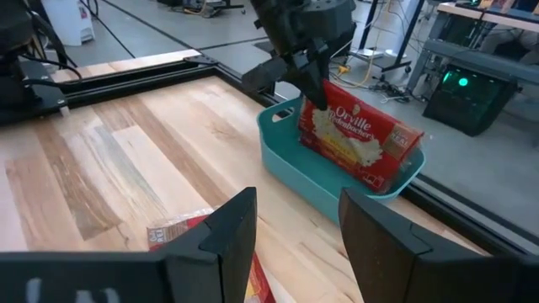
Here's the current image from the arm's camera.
Query: do the fingertips undershoot the popcorn bag @ (x=350, y=133) when the gripper goes 400 millimetres forward?
Result: No
Query: Is the Euclidean distance from the gripper fingertips to the basket @ (x=317, y=190) at most 400 millimetres?
Result: Yes
Query: Need to move the gripper away from the popcorn bag @ (x=350, y=133) — which way sideways should it go?
Result: Left
Query: is the basket @ (x=317, y=190) down or up from the popcorn bag @ (x=350, y=133) in the photo? one word answer
Result: Down
